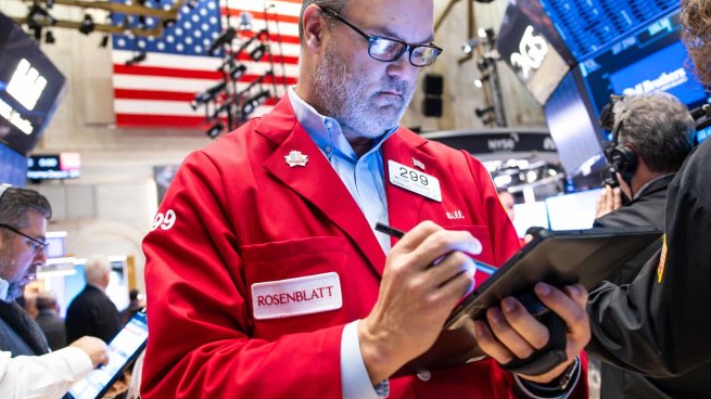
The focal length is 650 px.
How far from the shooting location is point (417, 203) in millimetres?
1472

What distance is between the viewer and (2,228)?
2705 mm

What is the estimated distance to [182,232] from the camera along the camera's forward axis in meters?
1.23

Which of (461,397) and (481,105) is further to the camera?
(481,105)

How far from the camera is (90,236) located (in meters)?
12.1

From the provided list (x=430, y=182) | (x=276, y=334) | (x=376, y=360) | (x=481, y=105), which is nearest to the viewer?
(x=376, y=360)

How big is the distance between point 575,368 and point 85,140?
1089 cm

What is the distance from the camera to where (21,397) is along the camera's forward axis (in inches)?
85.4

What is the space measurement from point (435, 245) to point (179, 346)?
1.64 feet

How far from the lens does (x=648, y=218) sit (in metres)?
2.33

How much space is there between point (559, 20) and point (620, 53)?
590 millimetres

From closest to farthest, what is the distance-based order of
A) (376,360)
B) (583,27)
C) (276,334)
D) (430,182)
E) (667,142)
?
(376,360), (276,334), (430,182), (667,142), (583,27)

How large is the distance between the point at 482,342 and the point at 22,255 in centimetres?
237

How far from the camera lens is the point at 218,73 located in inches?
435

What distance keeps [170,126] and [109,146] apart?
113 cm

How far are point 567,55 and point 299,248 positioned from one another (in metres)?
4.03

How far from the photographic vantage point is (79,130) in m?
10.9

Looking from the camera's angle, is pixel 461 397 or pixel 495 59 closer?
pixel 461 397

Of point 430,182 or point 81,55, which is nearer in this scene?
point 430,182

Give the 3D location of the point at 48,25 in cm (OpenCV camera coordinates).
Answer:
(-422, -240, 865)

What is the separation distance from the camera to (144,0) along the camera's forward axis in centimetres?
933

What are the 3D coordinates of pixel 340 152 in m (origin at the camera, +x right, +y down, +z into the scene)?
(-0.04, -0.11, 1.53)

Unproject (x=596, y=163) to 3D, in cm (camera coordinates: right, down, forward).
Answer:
(183, -28, 506)
